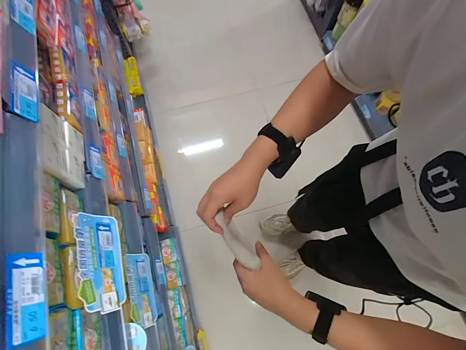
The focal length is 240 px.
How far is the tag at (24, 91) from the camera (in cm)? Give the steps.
Opposite edges: (11, 61), (38, 122)
Actual size ≈ 10.3 cm
Apparent size = √((38 − 11)² + (122 − 61)²) = 67 px
Distance = focal length × actual size ÷ apparent size = 240 × 10.3 ÷ 67 = 36.9 cm
